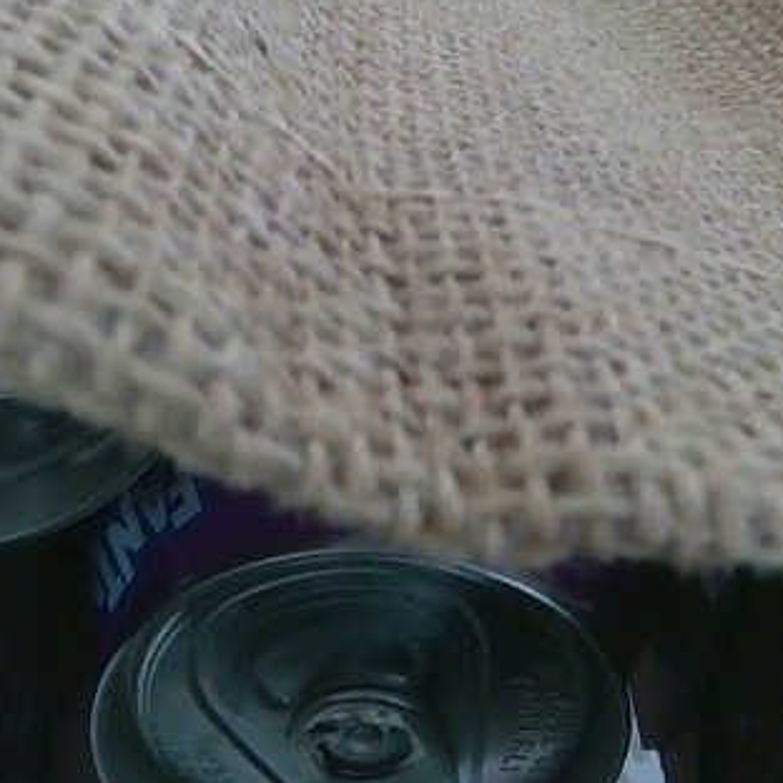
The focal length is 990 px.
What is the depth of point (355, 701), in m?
0.087
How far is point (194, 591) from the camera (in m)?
0.083
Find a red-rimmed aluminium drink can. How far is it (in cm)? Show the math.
Position in the image: (322, 698)
Endpoints: (109, 666), (626, 674)
Size in the image = sqrt((626 - 109)^2 + (674 - 666)^2) = 517 px
Actual size ≈ 4.6 cm
Depth = focal length * actual size / size in the image = 990 * 4.6 / 517 = 8.8 cm
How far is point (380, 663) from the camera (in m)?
0.087
